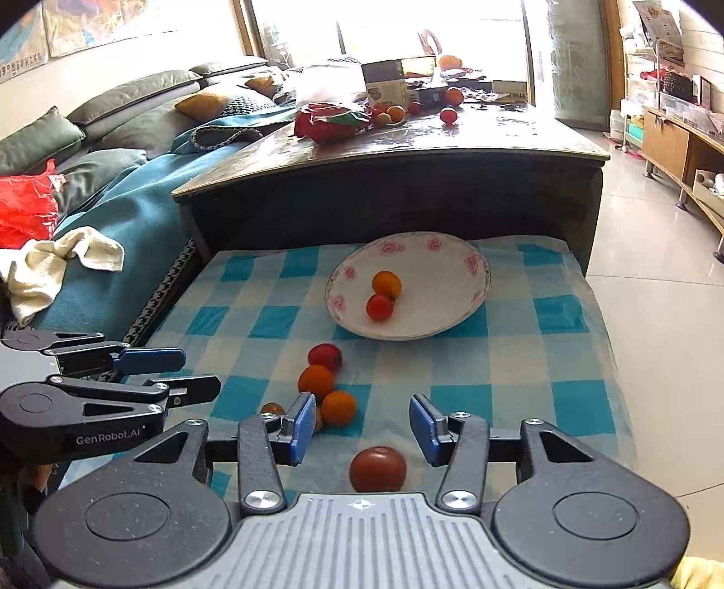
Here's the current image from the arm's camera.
Which one is less deep in the scene, the spot at pixel (641, 343) or the dark red tomato at (378, 469)? -> dark red tomato at (378, 469)
Camera distance of the spot at pixel (416, 322), in centimetres? No need to be exact. Digits only. -> 34
How far into the scene is the spot at pixel (386, 417), counting from the camera, in centimetres? No need to be exact. Digits only. -> 28
how far away is the spot at pixel (326, 398) from the camera in this shot
Measure in centimetres. No need to be exact. Digits only. -> 28
Which one is closer to the lens, the spot at pixel (257, 192) or the spot at pixel (343, 388), in this image? -> spot at pixel (343, 388)
What's the depth of the spot at pixel (169, 160) in this frame, in centimetres? No need to be exact. Digits only. -> 74
